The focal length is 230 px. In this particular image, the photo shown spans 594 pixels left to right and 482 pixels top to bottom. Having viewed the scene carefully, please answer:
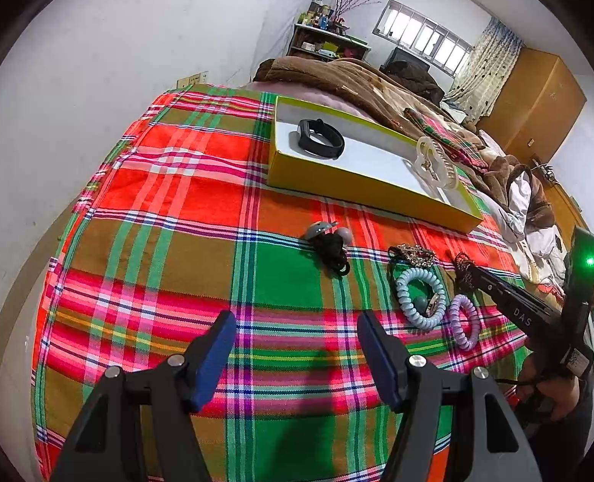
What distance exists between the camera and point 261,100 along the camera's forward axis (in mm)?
301

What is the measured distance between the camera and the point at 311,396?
0.104m

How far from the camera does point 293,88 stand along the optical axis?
0.439m

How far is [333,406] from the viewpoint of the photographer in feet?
0.336

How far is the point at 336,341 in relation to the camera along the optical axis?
5.15 inches

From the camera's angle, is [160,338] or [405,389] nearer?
[405,389]

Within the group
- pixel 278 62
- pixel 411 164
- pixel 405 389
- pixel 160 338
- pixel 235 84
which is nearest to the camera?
pixel 405 389

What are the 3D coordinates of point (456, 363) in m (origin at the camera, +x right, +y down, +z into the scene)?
(0.130, 0.097, 0.137)

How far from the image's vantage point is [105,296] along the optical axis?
0.099 m

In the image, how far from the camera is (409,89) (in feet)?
5.569

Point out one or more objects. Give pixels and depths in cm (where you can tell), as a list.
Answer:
- lilac coil tie [464,323]
- wooden wardrobe [535,102]
- black band [321,139]
- plaid cloth [177,190]: 15.9 cm
- pale blue coil tie [421,296]
- yellow-green box [360,186]: 19.3 cm

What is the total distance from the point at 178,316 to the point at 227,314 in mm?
33

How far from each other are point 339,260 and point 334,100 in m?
0.437

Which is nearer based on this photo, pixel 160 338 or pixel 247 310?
pixel 160 338

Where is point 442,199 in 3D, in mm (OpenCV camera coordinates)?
(208, -62, 286)

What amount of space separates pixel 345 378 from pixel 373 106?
562mm

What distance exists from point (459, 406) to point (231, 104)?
36.4cm

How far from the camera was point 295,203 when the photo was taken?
0.619 feet
